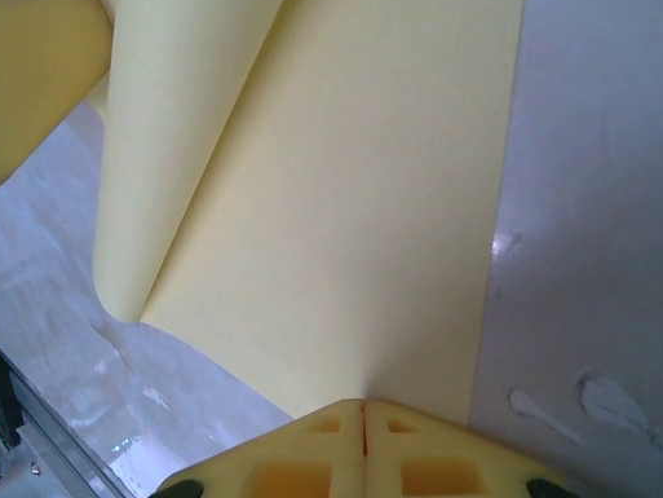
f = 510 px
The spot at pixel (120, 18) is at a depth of 8.1 centimetres.
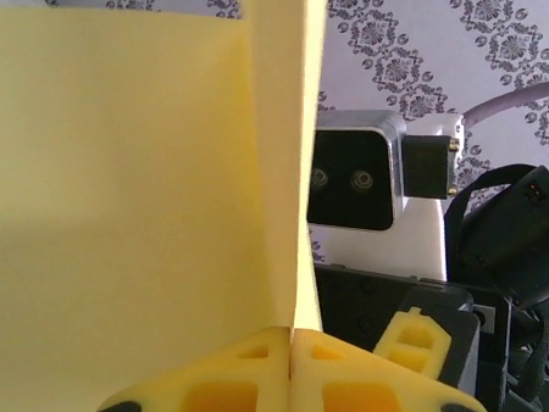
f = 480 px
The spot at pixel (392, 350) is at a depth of 14.2 centimetres.
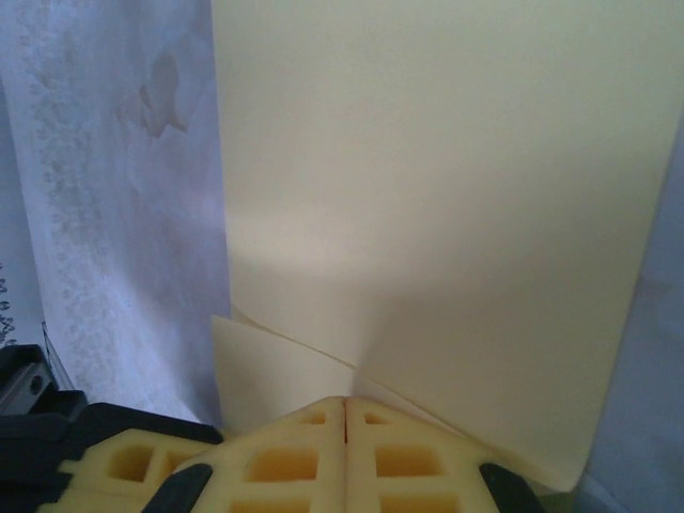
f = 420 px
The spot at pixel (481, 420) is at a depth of 7.1 centimetres.
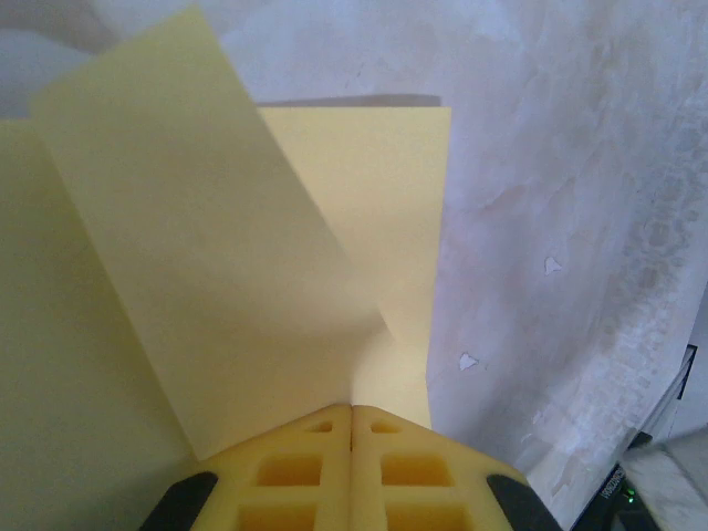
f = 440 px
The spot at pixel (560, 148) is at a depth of 13.2 centimetres.
